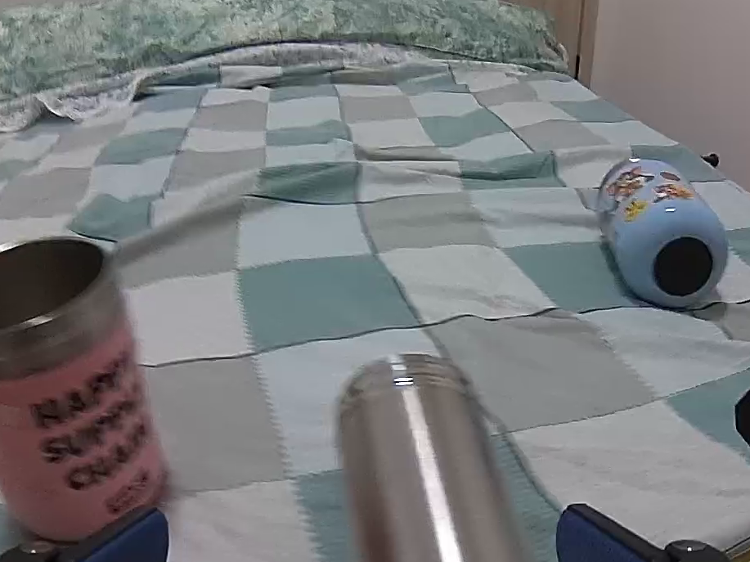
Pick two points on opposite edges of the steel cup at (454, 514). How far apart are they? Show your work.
Actual size ≈ 5.4 cm
Endpoints: (353, 529), (510, 507)
Size in the image = √((510 − 353)² + (529 − 507)²) = 159 px
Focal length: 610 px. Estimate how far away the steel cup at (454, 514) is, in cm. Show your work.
Distance from the camera = focal length × actual size ÷ size in the image = 610 × 5.4 ÷ 159 = 20.7 cm
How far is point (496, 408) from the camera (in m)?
0.31
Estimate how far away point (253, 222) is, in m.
0.50
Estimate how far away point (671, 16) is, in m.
1.71
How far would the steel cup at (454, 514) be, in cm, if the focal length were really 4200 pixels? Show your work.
Distance from the camera = focal length × actual size ÷ size in the image = 4200 × 5.4 ÷ 159 = 142.6 cm
